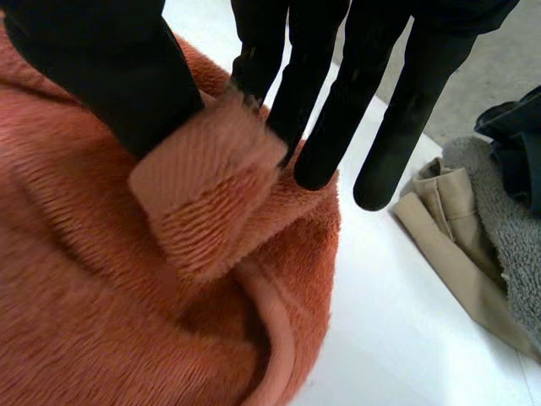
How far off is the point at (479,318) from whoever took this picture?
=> 24.6 cm
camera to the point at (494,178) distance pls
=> 26.2 cm
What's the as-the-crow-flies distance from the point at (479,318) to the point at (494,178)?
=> 10.9 cm
